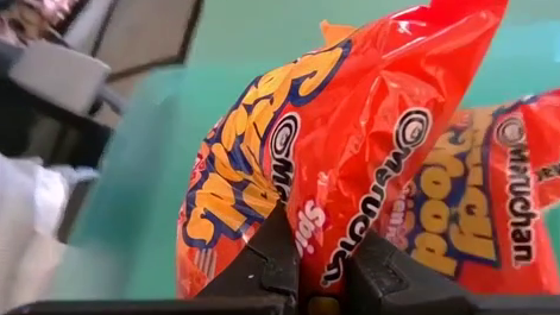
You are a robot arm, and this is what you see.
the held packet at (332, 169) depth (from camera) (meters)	0.075
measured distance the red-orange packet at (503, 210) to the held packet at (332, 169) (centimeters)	7.8
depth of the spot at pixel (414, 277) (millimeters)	65
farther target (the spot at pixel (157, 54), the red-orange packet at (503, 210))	spot at pixel (157, 54)
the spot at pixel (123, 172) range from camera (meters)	0.271
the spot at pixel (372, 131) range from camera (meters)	0.073
